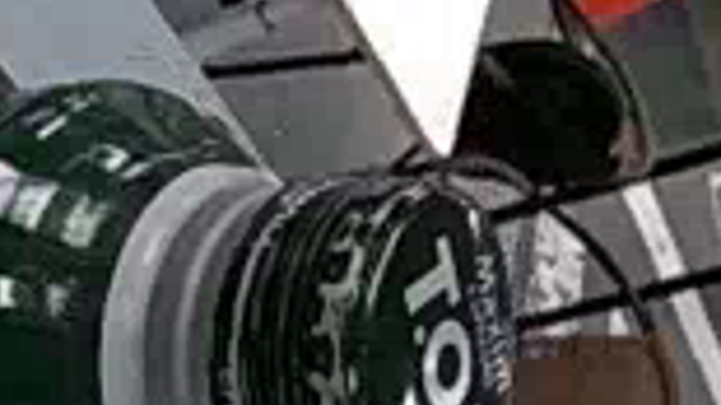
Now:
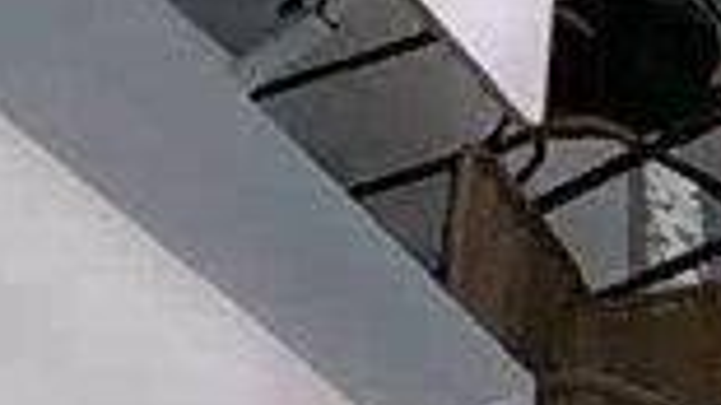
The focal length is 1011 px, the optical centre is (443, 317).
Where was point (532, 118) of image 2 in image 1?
[440, 149]
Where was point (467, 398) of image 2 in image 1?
hidden
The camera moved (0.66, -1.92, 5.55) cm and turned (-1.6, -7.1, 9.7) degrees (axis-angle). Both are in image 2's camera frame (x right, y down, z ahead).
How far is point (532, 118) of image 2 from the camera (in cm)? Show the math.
In image 1: (440, 149)
Lens distortion: small
Without the rotation = (440, 149) rotated by (1.6, 7.1, -9.7) degrees = (534, 111)
Disparity in y = 111 − 118 = -7 px, too small to triangulate
Depth ≈ 108.2 cm
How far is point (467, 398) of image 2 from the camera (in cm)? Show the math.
In image 1: hidden, so can't triangulate
Depth ≈ 47.0 cm
